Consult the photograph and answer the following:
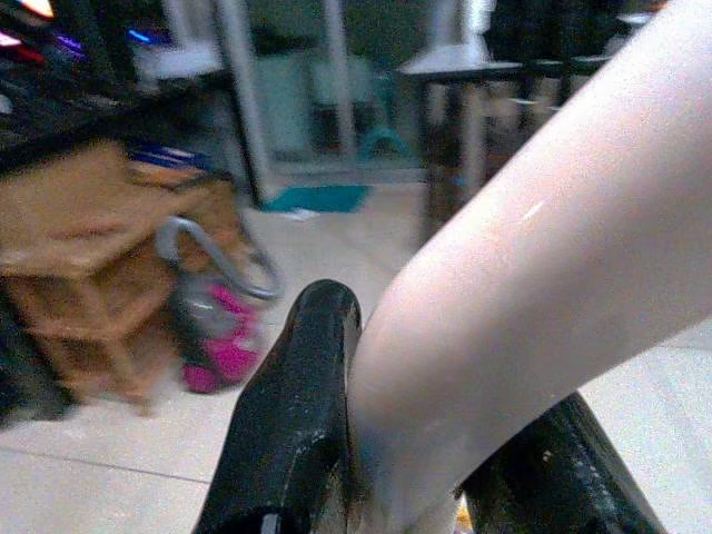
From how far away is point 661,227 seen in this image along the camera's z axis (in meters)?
0.062

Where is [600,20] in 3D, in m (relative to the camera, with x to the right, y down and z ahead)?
(0.495, -0.491, 0.918)

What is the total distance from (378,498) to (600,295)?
4.5 cm

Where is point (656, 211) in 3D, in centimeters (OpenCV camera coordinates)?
(4.1, -0.7, 6.1)

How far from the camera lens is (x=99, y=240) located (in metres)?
0.986

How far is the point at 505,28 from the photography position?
99.4cm

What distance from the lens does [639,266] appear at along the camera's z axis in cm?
6.5

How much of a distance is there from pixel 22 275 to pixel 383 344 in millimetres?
1193

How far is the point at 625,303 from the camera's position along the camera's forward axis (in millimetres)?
69

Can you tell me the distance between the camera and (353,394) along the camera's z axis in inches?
2.48

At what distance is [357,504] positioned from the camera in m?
0.069

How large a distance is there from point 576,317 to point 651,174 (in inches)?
0.92

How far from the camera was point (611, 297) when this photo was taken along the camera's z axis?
2.67 inches

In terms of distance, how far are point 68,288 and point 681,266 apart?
120.9cm

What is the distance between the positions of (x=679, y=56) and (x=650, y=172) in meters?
0.016

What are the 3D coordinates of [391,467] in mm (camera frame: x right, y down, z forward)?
(5, 29, 65)

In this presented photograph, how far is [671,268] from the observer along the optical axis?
0.209 ft

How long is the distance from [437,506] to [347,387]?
2.6cm
